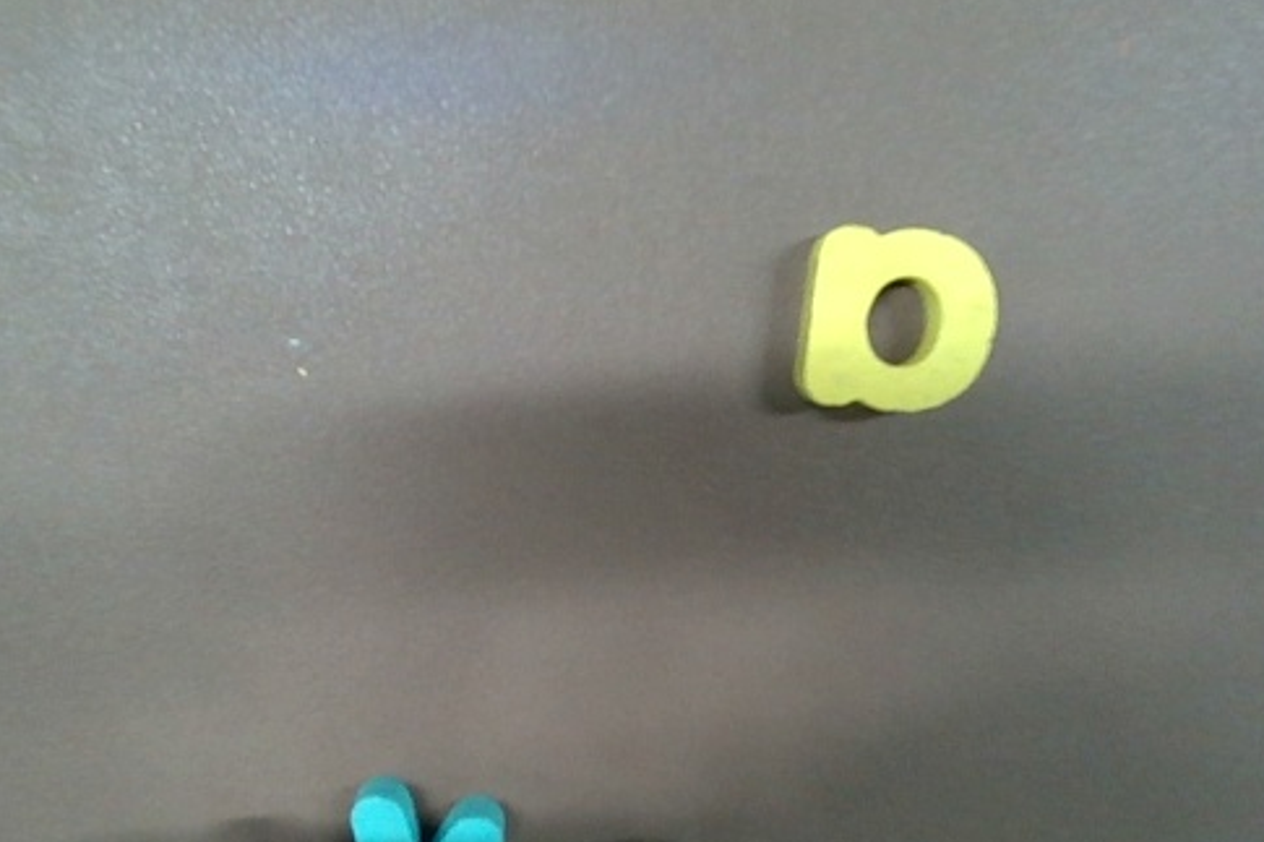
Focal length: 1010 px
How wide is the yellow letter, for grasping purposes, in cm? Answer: 2.6 centimetres.
